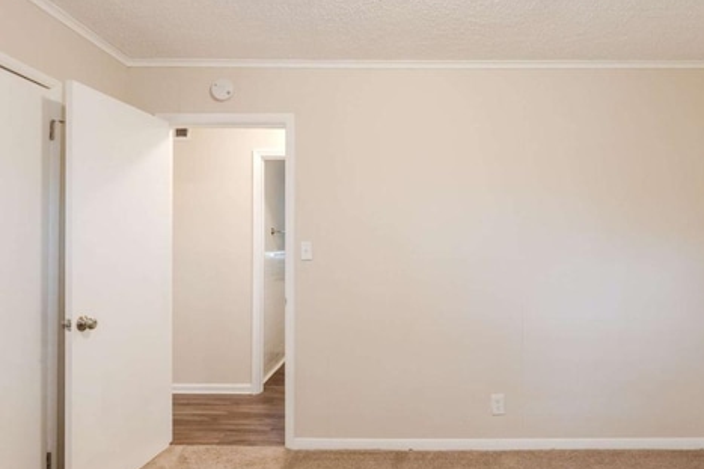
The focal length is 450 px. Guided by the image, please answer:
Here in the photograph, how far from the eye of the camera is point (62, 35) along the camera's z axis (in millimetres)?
2403

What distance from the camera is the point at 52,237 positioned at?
223 cm

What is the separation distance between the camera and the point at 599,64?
2673mm

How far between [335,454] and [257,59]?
8.01 ft

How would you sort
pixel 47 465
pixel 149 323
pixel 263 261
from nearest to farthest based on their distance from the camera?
1. pixel 47 465
2. pixel 149 323
3. pixel 263 261

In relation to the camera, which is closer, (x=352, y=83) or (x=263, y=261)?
(x=352, y=83)

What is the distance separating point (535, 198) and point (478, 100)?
699mm

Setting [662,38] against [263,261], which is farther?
[263,261]

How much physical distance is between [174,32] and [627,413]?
11.3 feet

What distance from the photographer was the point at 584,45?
248 cm

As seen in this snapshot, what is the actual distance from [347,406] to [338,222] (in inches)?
44.9

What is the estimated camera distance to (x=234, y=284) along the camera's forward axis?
13.2 ft

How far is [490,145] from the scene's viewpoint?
2.72 metres

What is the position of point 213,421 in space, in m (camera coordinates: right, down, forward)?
(-1.01, 1.38, 3.31)

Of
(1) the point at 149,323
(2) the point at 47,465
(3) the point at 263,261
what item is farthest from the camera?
(3) the point at 263,261

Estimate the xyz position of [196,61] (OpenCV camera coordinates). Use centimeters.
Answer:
(-94, -106, 289)

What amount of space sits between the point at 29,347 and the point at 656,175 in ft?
11.4

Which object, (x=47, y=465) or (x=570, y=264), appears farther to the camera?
(x=570, y=264)

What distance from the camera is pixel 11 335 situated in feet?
6.59

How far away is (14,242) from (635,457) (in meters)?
3.40

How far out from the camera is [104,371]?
230cm

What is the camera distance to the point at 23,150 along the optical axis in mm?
2081

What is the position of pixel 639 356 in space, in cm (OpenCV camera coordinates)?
(179, 76, 261)
